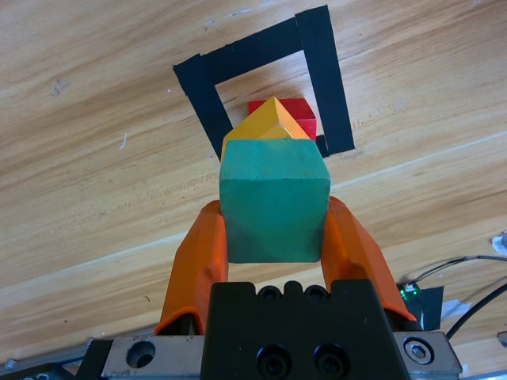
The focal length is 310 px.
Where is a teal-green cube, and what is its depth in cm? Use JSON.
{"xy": [275, 181], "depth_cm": 11.3}
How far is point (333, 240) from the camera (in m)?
0.112
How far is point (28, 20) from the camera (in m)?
0.183
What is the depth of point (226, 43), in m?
0.195
